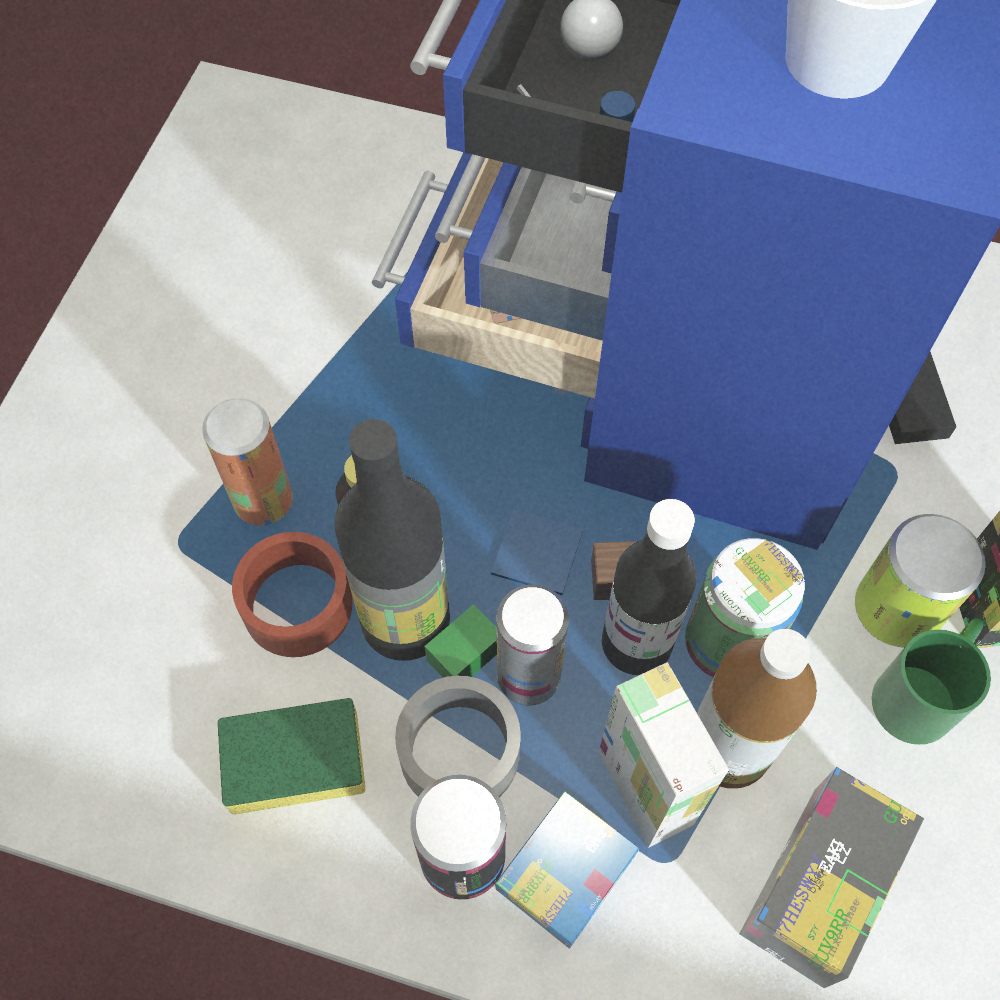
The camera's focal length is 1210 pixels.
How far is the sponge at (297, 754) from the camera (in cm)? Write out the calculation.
Real size ≈ 10.9 cm
Edges: (220, 767), (360, 745)
Size in the image = √((360 − 220)² + (767 − 745)²) = 142 px
Depth = focal length × real size / size in the image = 1210 × 10.9 / 142 = 92.9 cm
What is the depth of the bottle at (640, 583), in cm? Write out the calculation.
Real size ≈ 5.8 cm
Edges: (614, 577), (691, 596)
Size in the image = √((691 − 614)² + (596 − 577)²) = 79 px
Depth = focal length × real size / size in the image = 1210 × 5.8 / 79 = 88.8 cm
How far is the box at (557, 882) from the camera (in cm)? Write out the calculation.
Real size ≈ 8.9 cm
Edges: (531, 917), (603, 821)
Size in the image = √((603 − 531)² + (917 − 821)²) = 120 px
Depth = focal length × real size / size in the image = 1210 × 8.9 / 120 = 89.7 cm
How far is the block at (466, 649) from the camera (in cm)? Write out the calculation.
Real size ≈ 4.3 cm
Edges: (447, 627), (481, 667)
Size in the image = √((481 − 447)² + (667 − 627)²) = 52 px
Depth = focal length × real size / size in the image = 1210 × 4.3 / 52 = 100.1 cm
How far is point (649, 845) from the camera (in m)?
0.932
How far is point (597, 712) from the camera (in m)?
0.991
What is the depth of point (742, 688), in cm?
81.8
